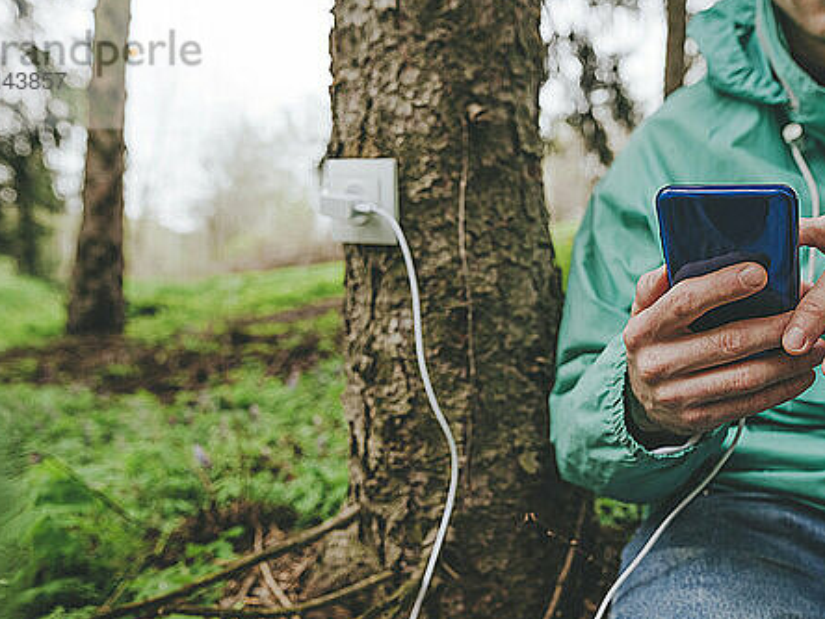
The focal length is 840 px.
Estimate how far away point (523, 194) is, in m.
0.708
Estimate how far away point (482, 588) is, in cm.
71.8
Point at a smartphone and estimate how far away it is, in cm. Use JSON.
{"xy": [733, 242], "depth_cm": 45.0}
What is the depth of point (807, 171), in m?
0.641
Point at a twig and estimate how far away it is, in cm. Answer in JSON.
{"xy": [214, 577], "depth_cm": 72.7}
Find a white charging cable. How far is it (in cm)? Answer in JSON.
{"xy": [450, 508], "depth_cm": 67.9}
